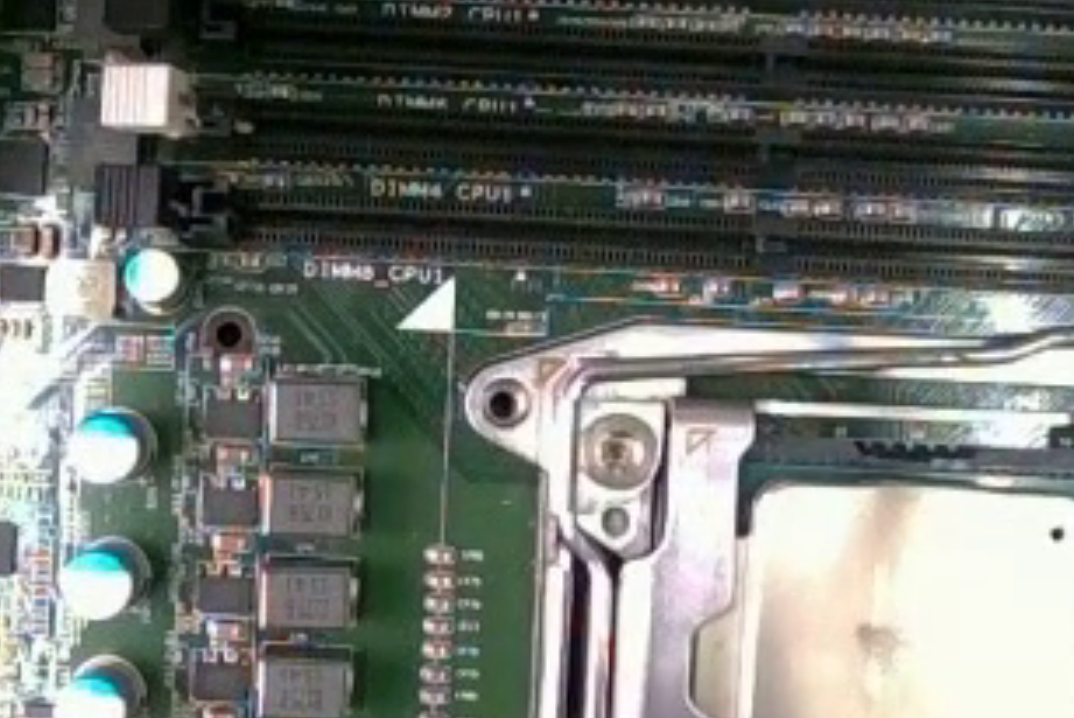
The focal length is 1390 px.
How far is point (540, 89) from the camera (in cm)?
16.0
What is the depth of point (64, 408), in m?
0.161
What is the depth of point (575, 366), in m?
0.159
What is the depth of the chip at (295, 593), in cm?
14.6
